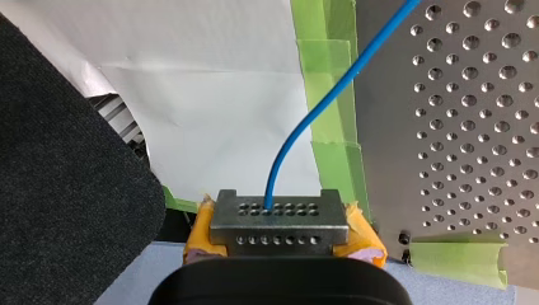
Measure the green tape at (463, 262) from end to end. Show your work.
Actual size ~ 7.5 cm
Edges: (412, 264), (498, 265)
Size in the image = sqrt((498 - 412)**2 + (265 - 264)**2) = 86 px
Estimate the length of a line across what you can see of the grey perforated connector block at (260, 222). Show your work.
Actual size ~ 4.5 cm
Edges: (211, 222), (346, 222)
Size in the image = 346 - 211 = 135 px
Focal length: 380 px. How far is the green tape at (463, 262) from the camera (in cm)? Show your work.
Depth = focal length * actual size / size in the image = 380 * 7.5 / 86 = 33.1 cm
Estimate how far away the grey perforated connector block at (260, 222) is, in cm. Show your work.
Depth = focal length * actual size / size in the image = 380 * 4.5 / 135 = 12.7 cm
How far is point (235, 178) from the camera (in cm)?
42.9
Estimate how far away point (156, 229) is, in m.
0.51
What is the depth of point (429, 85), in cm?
25.3
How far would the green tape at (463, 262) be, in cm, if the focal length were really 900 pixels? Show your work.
Depth = focal length * actual size / size in the image = 900 * 7.5 / 86 = 78.5 cm
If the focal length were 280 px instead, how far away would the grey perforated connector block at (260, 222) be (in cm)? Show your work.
Depth = focal length * actual size / size in the image = 280 * 4.5 / 135 = 9.3 cm
